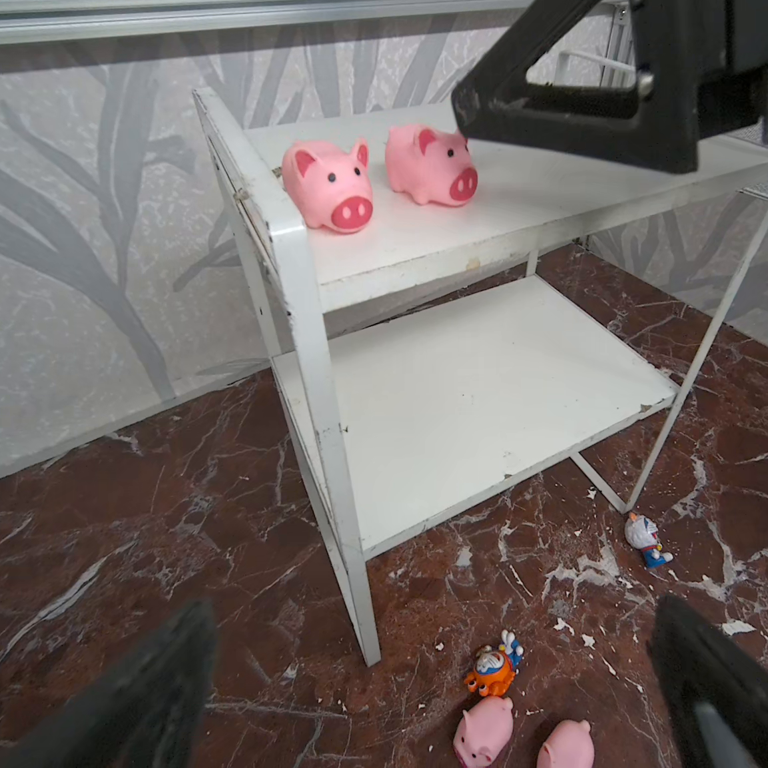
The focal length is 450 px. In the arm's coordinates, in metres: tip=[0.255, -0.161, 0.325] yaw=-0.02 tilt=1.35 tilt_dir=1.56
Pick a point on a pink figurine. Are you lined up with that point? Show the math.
Pink figurine: pixel (483, 733)
Spot straight below the gripper: below the image
Error right in the image ≈ 0.035 m
Error up in the image ≈ 0.054 m
Image right, in the arm's axes = (cos(yaw), sin(yaw)) = (cos(-0.02), sin(-0.02)) = (1.000, -0.020)
Image up, in the arm's axes = (-sin(yaw), cos(yaw)) = (0.020, 1.000)
Move = error right × image right + error up × image up = 0.035 × (1.000, -0.020) + 0.054 × (0.020, 1.000) = (0.036, 0.053) m
New position = tip + move = (0.255, -0.161) + (0.036, 0.053) = (0.291, -0.108) m
Length of the move = √(0.036² + 0.053²) = 0.064 m
Lined up (within 0.02 m)? 0.064 ≥ 0.02, so no
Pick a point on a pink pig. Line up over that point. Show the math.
Pink pig: pixel (323, 175)
Spot straight below the gripper: below the image
Error right in the image ≈ -0.041 m
Error up in the image ≈ 0.135 m
Image right, in the arm's axes = (cos(yaw), sin(yaw)) = (cos(-0.02), sin(-0.02)) = (1.000, -0.020)
Image up, in the arm's axes = (-sin(yaw), cos(yaw)) = (0.020, 1.000)
Move = error right × image right + error up × image up = -0.041 × (1.000, -0.020) + 0.135 × (0.020, 1.000) = (-0.038, 0.136) m
New position = tip + move = (0.255, -0.161) + (-0.038, 0.136) = (0.217, -0.025) m
Length of the move = √((-0.038)² + 0.136²) = 0.141 m
Lined up before the move (within 0.02 m)? 0.141 ≥ 0.02, so no
